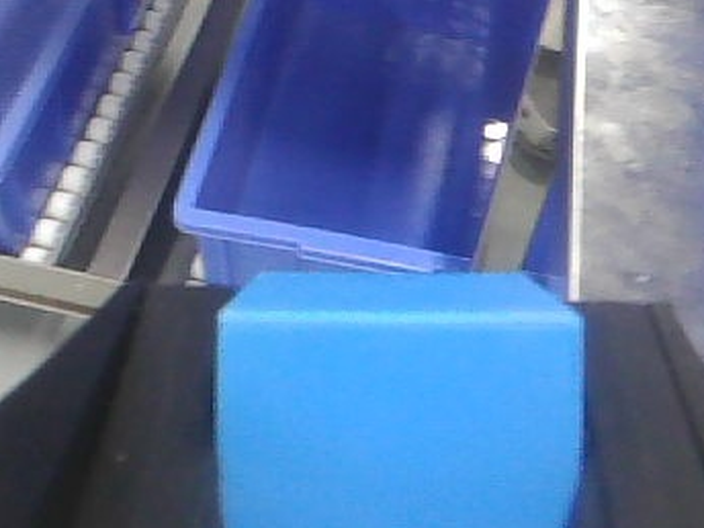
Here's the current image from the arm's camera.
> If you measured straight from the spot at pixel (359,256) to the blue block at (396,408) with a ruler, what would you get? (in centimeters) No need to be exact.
78 centimeters.
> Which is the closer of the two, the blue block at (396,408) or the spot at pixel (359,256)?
The blue block at (396,408).
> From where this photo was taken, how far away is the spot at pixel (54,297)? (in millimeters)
1050 millimeters.
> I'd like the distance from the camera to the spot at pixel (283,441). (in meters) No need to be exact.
0.09 meters.
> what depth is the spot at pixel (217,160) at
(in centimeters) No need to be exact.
96 centimeters.
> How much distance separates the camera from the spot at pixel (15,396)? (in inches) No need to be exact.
4 inches.
